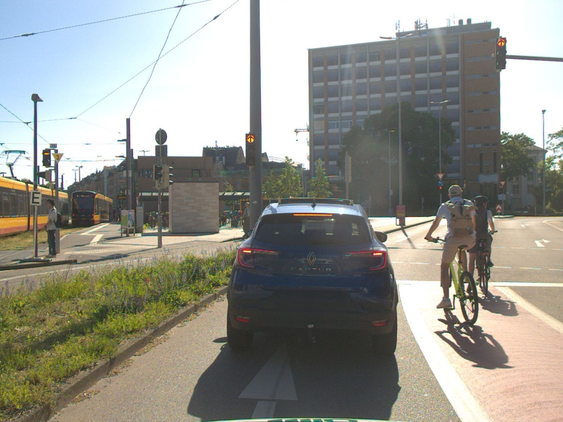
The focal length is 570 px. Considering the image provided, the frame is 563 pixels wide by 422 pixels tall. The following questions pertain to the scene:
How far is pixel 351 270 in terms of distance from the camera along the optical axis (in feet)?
18.2

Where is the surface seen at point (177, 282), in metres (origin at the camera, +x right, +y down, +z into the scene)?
(-1.57, 1.03, 8.64)

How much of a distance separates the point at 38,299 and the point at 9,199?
9.41 meters

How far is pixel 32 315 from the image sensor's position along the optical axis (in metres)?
6.95

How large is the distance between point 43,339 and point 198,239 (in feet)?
67.9

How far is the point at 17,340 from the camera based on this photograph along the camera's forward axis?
5.62 m

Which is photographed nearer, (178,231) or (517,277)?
(517,277)

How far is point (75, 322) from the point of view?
6568mm

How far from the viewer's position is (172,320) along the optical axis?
7107mm

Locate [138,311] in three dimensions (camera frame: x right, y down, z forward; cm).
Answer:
(-188, 126, 750)

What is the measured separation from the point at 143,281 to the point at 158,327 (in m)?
2.49

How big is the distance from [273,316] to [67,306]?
3.30m

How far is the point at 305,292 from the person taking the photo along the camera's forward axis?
5.53 metres

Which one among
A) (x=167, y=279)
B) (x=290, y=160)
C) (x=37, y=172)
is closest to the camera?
(x=167, y=279)

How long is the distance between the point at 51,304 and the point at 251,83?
29.0 ft

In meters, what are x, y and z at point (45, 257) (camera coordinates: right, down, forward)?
(-7.67, 1.44, 18.54)

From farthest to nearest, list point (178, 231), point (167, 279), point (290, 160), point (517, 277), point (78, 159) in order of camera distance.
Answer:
point (290, 160) → point (178, 231) → point (78, 159) → point (517, 277) → point (167, 279)

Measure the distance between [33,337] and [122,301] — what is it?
1.33m

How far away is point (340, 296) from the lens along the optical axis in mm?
5539

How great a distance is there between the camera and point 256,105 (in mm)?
14904

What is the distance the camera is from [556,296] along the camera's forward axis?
9867 millimetres

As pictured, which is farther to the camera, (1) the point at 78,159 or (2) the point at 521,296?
(1) the point at 78,159

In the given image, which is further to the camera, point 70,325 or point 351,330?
point 70,325
